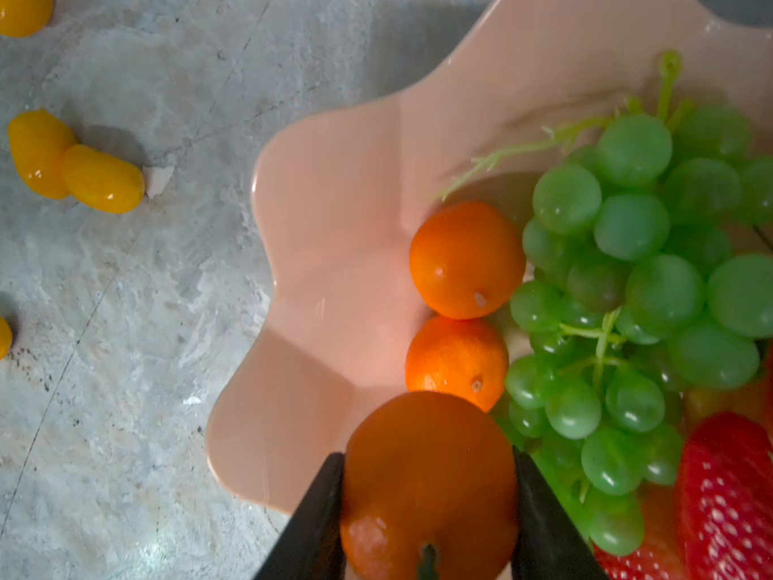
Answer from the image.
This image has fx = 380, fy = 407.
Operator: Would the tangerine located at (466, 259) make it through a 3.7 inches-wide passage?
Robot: Yes.
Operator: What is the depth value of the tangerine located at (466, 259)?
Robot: 13.0 centimetres.
